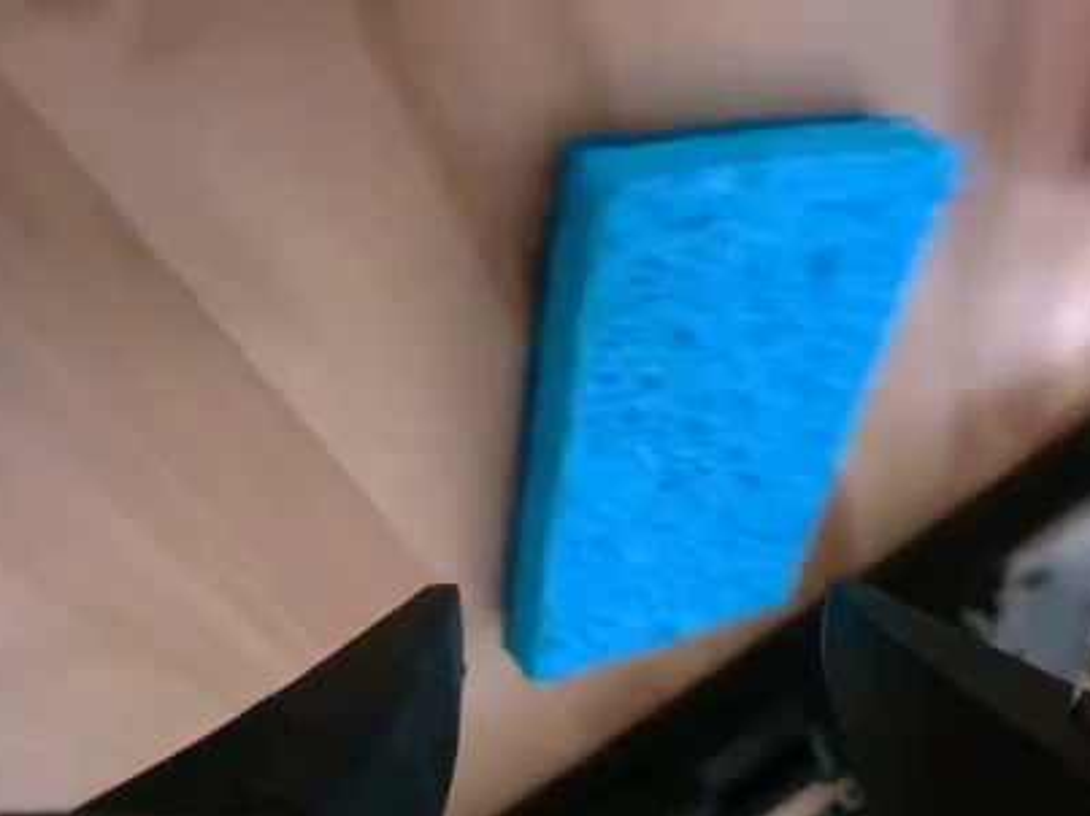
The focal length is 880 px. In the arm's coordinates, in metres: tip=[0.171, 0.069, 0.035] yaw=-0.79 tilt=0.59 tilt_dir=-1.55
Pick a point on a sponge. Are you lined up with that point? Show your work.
Sponge: pixel (709, 382)
Going straight down, the gripper lands at: (531, 430)
Error right in the picture ≈ 0.028 m
Error up in the picture ≈ 0.003 m
Picture right, in the arm's axes = (cos(yaw), sin(yaw)) = (cos(-0.79), sin(-0.79)) = (0.704, -0.710)
Picture up, in the arm's axes = (-sin(yaw), cos(yaw)) = (0.710, 0.704)
Move = error right × picture right + error up × picture up = 0.028 × (0.704, -0.710) + 0.003 × (0.710, 0.704) = (0.022, -0.018) m
Target = tip + move = (0.171, 0.069) + (0.022, -0.018) = (0.193, 0.051) m
Length of the move = √(0.022² + (-0.018)²) = 0.028 m
Lined up (within 0.02 m)? 0.028 ≥ 0.02, so no
